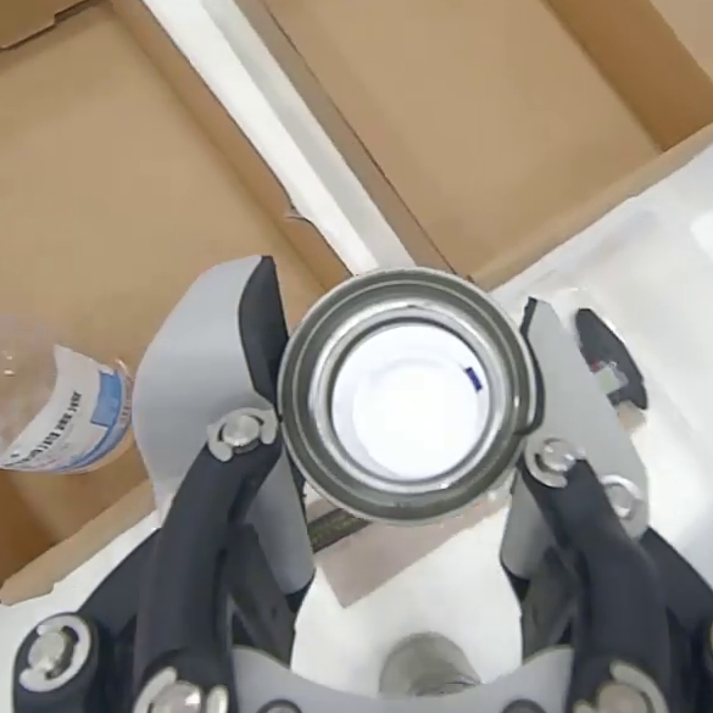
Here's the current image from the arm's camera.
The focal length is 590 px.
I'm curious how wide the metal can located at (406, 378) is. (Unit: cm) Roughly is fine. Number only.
5
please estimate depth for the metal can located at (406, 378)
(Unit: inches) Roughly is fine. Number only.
4
